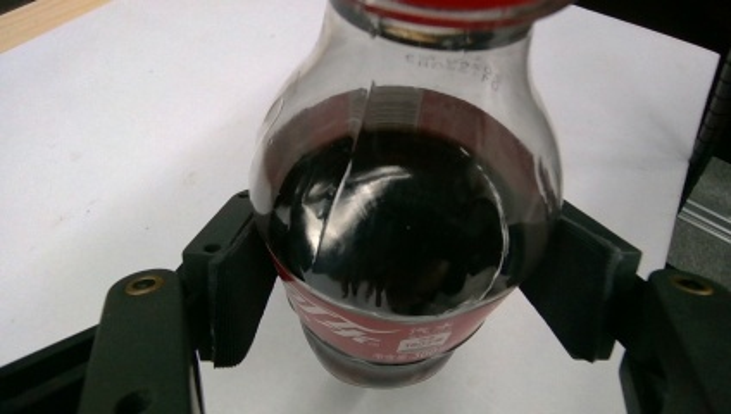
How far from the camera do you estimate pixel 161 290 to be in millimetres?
67

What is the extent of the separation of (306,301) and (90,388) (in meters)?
0.040

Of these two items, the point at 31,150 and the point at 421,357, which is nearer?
the point at 421,357

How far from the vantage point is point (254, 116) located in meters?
0.276

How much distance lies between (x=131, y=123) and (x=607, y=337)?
301 millimetres

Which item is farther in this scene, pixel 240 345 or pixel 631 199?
pixel 631 199

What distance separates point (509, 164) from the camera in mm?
70

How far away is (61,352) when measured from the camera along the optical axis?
62 millimetres

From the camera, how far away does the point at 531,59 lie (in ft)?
1.086

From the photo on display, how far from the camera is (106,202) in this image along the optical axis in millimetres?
230

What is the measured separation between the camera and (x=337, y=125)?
7.0 centimetres

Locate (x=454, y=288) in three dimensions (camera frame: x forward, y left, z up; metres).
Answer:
(0.072, -0.017, -0.016)

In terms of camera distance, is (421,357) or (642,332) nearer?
(642,332)

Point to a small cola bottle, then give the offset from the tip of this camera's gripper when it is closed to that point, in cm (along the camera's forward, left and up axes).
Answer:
(406,233), offset (-4.5, 0.2, 0.3)

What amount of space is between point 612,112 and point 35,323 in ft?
1.330

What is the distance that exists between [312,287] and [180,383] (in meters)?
0.029

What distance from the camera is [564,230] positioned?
0.086 m

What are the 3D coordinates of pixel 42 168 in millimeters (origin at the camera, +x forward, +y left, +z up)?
(242, 211, 25)
